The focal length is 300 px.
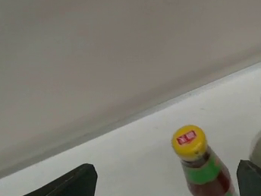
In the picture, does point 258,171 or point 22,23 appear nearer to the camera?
point 258,171

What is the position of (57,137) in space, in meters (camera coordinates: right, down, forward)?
(-0.142, 0.078, 0.607)

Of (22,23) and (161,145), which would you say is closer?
(22,23)

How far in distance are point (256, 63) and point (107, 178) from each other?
34.0 centimetres

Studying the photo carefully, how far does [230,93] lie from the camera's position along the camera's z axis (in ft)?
1.701

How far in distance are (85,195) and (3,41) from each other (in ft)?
1.183

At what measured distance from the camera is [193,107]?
0.533m

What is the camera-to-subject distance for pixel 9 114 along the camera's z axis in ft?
1.769

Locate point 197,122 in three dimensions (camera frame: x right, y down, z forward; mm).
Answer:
(116, 42, 508)

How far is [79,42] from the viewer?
1.506 feet

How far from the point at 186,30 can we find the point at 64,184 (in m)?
0.401

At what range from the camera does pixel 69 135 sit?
23.99 inches

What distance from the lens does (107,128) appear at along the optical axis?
58.7cm

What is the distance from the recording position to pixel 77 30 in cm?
44.5

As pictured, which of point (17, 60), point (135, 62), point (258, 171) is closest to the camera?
point (258, 171)

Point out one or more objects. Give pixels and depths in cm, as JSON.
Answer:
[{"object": "red yellow-capped bottle", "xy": [209, 176], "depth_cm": 29.7}]

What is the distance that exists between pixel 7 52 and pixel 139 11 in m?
0.194

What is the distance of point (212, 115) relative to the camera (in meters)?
0.505
